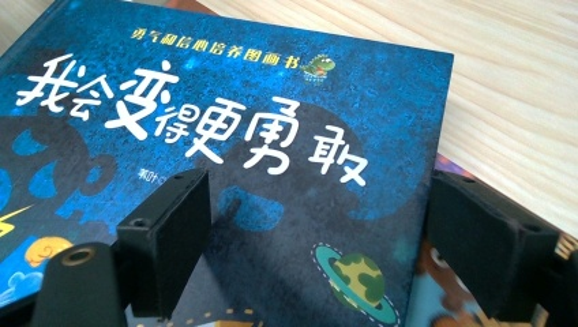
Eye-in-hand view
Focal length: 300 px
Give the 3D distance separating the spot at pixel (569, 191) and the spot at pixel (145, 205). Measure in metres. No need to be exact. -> Approx. 0.17 m
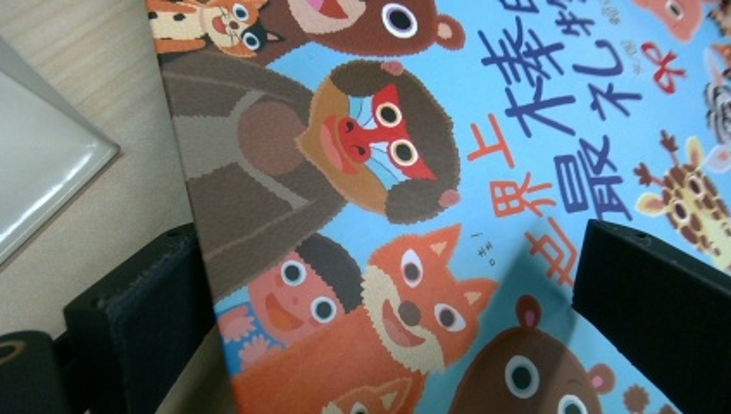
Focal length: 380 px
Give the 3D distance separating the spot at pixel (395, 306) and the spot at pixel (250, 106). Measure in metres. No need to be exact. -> Approx. 0.05 m
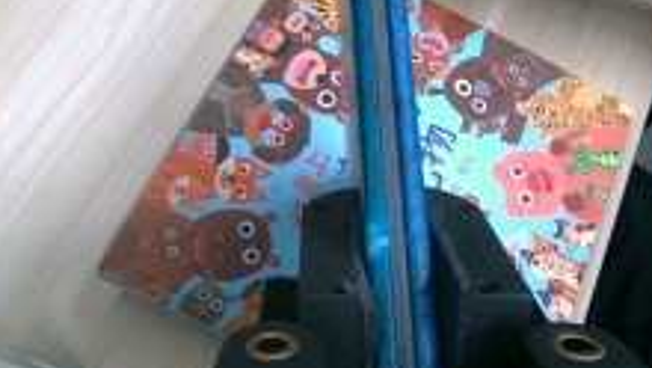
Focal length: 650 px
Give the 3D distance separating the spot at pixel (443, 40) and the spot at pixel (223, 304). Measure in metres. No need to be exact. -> Approx. 0.23 m
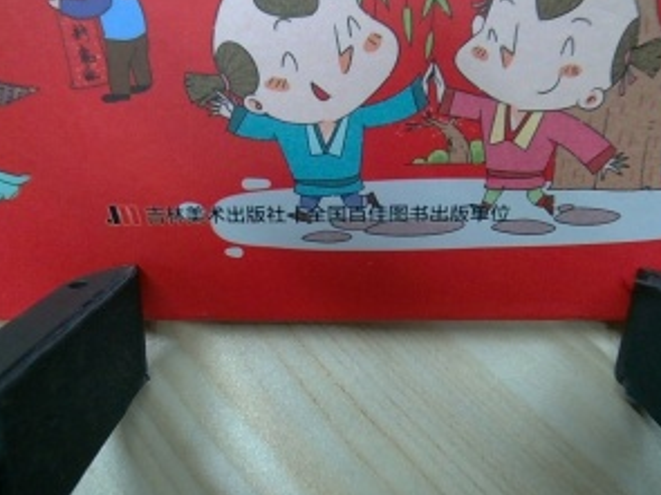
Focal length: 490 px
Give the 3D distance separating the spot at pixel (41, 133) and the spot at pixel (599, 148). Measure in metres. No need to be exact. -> Approx. 0.08 m
